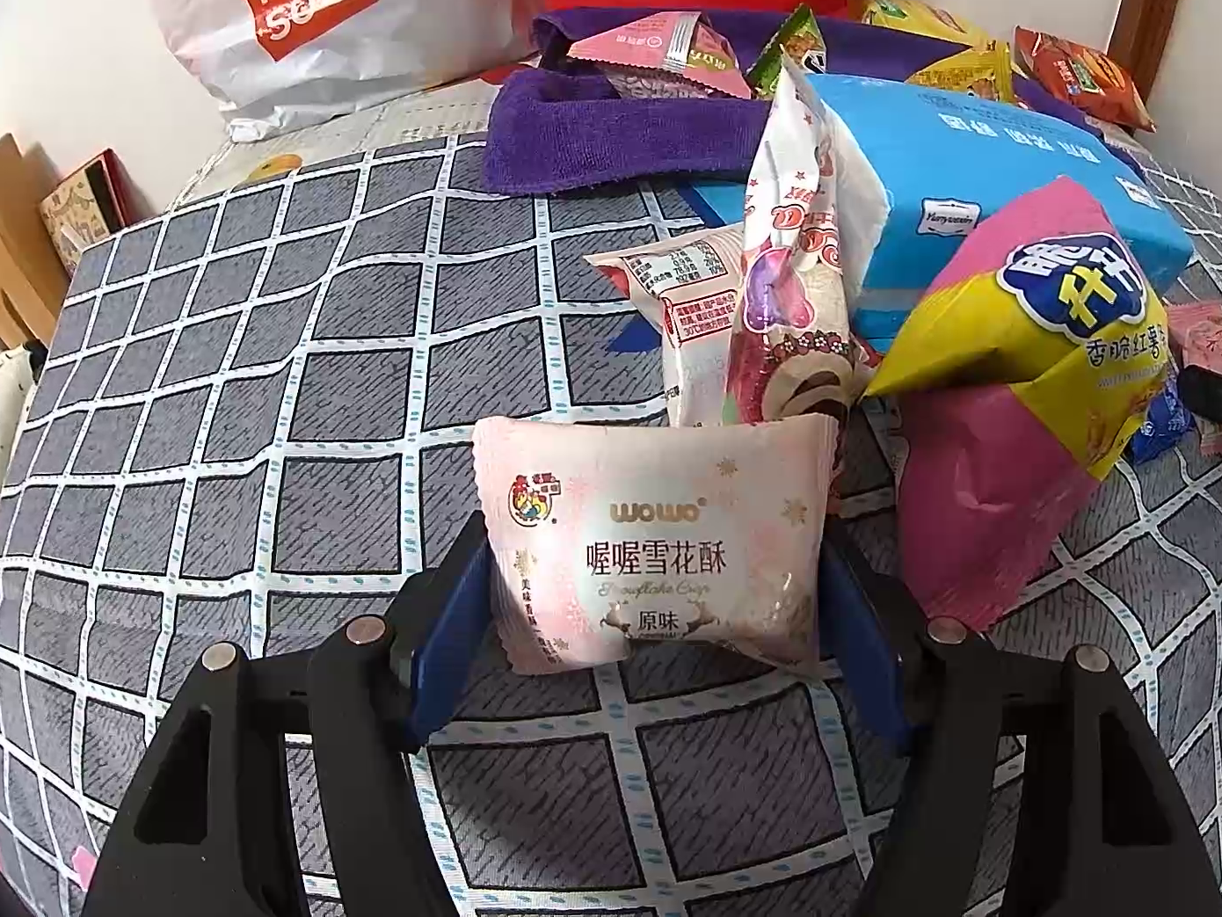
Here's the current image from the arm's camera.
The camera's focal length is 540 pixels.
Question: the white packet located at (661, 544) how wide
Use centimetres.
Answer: About 3.7 centimeters.

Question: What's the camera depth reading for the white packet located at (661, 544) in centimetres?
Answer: About 8.9 centimeters.

